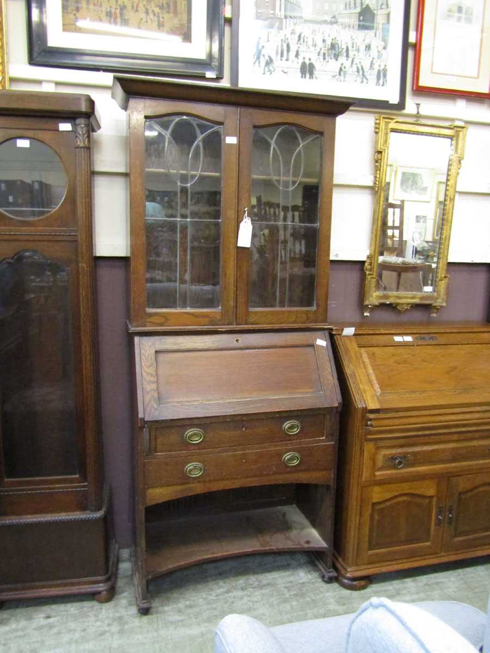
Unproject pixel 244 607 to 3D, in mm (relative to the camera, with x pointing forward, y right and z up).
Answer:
(2055, -3, -1149)

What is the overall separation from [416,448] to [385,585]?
2.10ft

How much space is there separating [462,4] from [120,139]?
1816mm

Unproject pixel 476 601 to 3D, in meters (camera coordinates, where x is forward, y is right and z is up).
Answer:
(2.12, 0.98, -1.16)

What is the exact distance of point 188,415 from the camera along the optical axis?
1911mm

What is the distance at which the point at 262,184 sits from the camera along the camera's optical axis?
6.79 feet

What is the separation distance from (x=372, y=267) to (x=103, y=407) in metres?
1.48

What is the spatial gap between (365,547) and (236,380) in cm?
93

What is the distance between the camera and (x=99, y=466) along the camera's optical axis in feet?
6.79

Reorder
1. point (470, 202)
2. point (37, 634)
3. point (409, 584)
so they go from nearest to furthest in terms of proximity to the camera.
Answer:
point (37, 634) → point (409, 584) → point (470, 202)

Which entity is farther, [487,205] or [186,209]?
[487,205]

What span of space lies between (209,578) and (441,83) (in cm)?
261

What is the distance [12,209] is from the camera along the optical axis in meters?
1.91

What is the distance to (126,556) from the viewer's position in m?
2.40

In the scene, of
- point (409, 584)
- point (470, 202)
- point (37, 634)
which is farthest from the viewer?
point (470, 202)

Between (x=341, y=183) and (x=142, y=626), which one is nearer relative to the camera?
(x=142, y=626)

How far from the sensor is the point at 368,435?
2.08 metres

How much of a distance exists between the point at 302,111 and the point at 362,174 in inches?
23.3

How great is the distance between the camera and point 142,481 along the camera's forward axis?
75.9 inches

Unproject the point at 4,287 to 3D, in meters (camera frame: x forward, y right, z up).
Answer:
(1.96, -0.94, 0.15)

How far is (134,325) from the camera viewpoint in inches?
77.0

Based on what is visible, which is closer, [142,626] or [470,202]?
[142,626]

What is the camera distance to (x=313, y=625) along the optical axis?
44.4 inches
